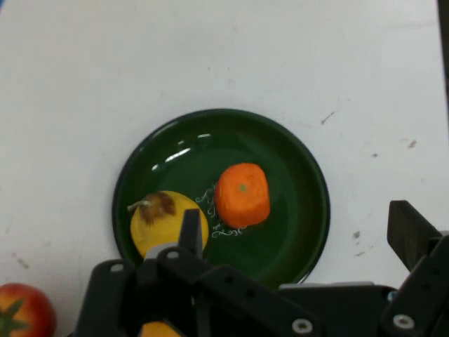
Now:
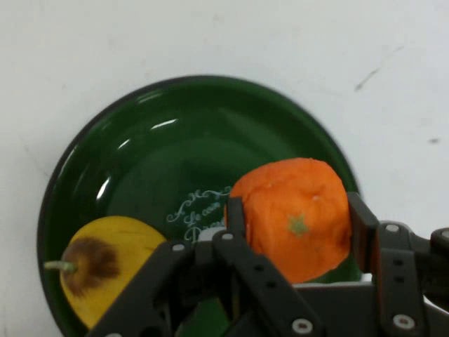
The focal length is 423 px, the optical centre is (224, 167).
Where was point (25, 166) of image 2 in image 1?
[102, 164]
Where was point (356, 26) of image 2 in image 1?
[321, 86]
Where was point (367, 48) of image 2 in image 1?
[328, 99]
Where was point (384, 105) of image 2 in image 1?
[339, 133]
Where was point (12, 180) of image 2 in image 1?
[93, 172]
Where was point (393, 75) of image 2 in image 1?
[345, 115]
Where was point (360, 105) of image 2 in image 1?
[324, 132]
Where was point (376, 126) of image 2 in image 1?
[334, 145]
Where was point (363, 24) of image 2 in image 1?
[325, 85]
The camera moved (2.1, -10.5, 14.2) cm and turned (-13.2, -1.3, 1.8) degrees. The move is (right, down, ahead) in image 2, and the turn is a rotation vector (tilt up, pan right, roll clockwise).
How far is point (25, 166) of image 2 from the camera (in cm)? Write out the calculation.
In image 1: (102, 164)
Lens distortion: small
Without the rotation = (102, 164) rotated by (13.2, 1.3, -1.8) degrees = (108, 69)
Parallax in y = 69 - 166 = -97 px
Pixels from centre = 69 - 167 = -98 px
Depth = (focal length × move down - pixels from centre × move ahead) / parallax = (423 × (-10.5) - (-98) × 14.2) / (-97) = (-4441.5 - (-1391.6)) / (-97) = -3049.9 / (-97) = 31.4 cm
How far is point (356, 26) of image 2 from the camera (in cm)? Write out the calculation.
In image 1: (321, 86)
Lens distortion: small
Without the rotation = (321, 86) rotated by (13.2, 1.3, -1.8) degrees = (335, -26)
Parallax in y = -26 - 26 = -52 px
Pixels from centre = -26 - 167 = -193 px
Depth = (focal length × move down - pixels from centre × move ahead) / parallax = (423 × (-10.5) - (-193) × 14.2) / (-52) = (-4441.5 - (-2740.6)) / (-52) = -1700.9 / (-52) = 32.7 cm
